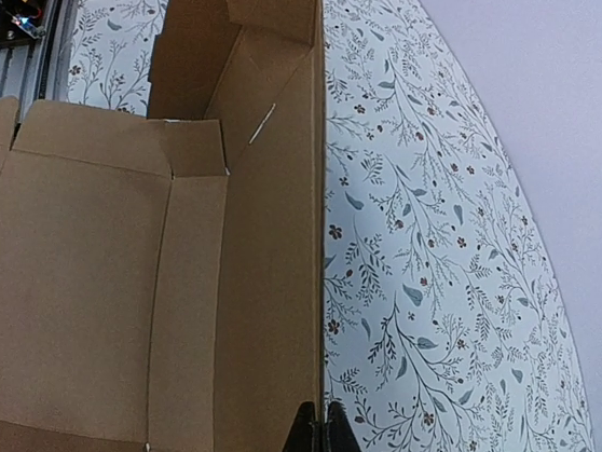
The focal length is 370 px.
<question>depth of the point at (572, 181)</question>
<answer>About 50.9 centimeters.</answer>
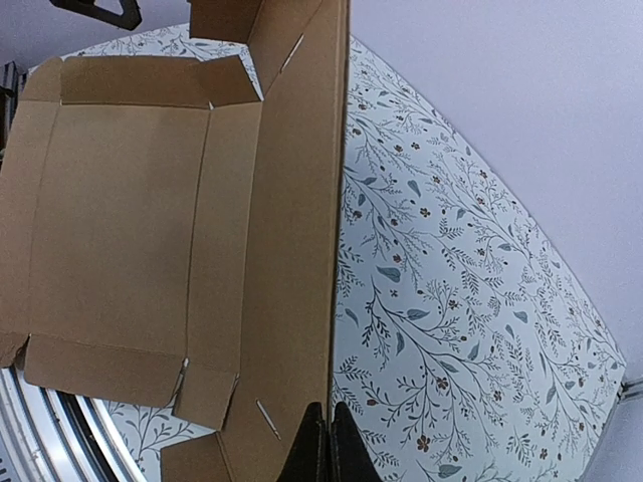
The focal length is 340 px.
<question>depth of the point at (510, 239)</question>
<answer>About 51.6 centimeters.</answer>
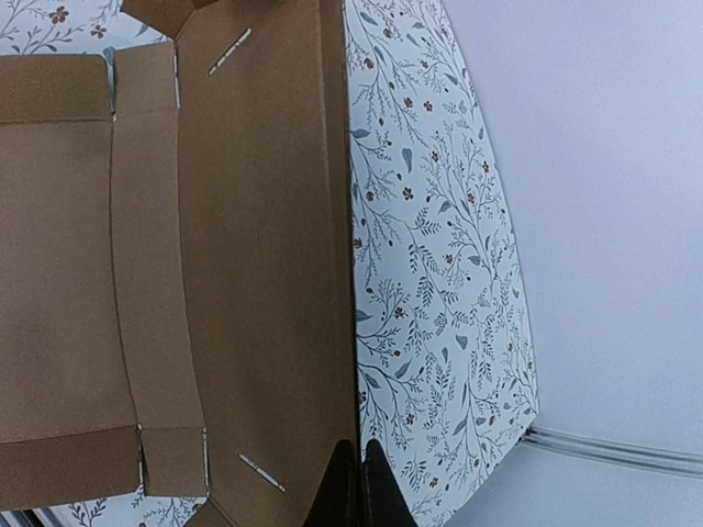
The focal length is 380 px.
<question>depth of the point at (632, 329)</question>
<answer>About 47.2 centimeters.</answer>
